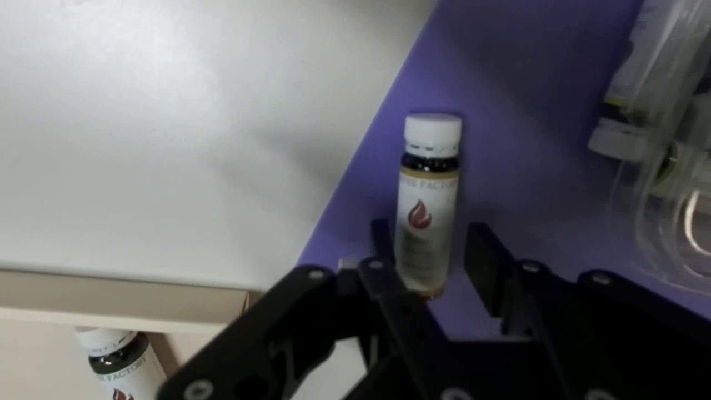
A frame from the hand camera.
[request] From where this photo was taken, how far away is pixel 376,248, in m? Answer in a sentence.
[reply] The distance between the lens and pixel 376,248 is 0.142 m.
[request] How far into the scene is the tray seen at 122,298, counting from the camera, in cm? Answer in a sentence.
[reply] From the viewpoint of this photo, the tray seen at 122,298 is 17.4 cm away.
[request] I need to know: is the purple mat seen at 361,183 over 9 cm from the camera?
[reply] Yes
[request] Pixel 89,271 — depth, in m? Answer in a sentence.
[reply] Along the camera's viewing axis, pixel 89,271 is 0.183 m out.
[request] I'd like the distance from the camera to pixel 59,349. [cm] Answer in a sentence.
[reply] Along the camera's viewing axis, pixel 59,349 is 19.5 cm out.
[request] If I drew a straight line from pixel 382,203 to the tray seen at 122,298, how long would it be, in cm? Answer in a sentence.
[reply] The distance of pixel 382,203 from the tray seen at 122,298 is about 11.9 cm.
